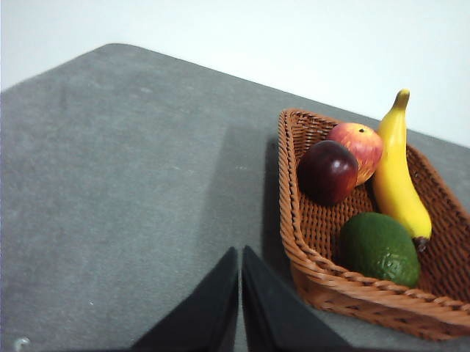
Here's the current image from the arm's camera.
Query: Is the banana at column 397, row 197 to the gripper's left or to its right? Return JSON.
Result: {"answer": "right"}
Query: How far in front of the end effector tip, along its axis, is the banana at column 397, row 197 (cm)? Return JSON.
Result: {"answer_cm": 22.0}
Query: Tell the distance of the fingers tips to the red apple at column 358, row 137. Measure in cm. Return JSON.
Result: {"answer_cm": 29.9}
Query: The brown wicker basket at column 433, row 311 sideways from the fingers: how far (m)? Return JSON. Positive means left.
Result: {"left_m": -0.121}
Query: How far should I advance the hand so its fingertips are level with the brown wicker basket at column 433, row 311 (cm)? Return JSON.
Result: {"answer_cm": 6.3}
